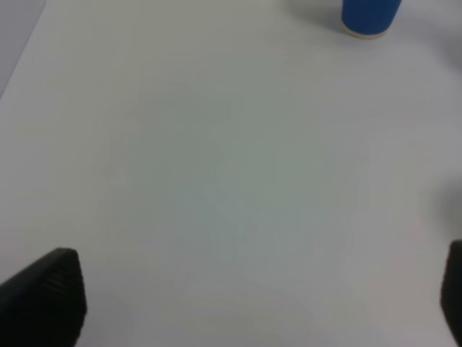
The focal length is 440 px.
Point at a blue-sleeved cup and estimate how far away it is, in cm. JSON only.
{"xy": [366, 18], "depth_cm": 43.1}
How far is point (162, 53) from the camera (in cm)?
46.0
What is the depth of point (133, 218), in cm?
34.6
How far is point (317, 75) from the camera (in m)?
0.437
